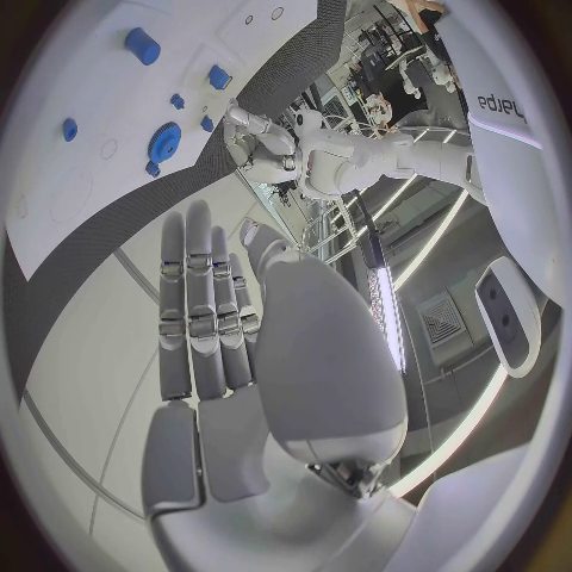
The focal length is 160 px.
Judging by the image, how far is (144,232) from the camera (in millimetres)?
928

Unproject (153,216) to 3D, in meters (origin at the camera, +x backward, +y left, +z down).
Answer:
(-0.335, 0.343, -0.152)

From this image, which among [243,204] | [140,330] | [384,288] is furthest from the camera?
[243,204]

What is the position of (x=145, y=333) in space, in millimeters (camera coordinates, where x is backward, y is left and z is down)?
(-881, 952, 262)

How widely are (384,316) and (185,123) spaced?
74.6 cm

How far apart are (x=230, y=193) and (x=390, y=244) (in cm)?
321.6

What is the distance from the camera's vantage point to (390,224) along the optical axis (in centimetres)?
294.2

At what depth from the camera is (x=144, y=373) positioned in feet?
2.721

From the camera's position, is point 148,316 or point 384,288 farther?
point 148,316

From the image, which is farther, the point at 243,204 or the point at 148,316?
the point at 243,204

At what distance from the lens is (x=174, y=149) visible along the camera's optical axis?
7.78 inches

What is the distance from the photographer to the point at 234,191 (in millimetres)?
1319

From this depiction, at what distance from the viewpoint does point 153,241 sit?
98.2 centimetres

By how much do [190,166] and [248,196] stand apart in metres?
1.161

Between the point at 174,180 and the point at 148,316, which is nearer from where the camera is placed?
the point at 174,180

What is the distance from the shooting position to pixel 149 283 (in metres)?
0.944

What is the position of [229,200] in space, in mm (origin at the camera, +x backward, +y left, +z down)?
(-1286, 448, -603)

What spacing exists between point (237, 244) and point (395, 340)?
1.182 m

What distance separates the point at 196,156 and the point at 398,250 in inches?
134.04

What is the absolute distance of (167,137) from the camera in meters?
0.171

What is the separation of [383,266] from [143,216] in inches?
32.80

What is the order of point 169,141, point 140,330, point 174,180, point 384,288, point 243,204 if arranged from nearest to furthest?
point 169,141, point 174,180, point 384,288, point 140,330, point 243,204

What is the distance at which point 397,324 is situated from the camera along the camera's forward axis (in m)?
0.501
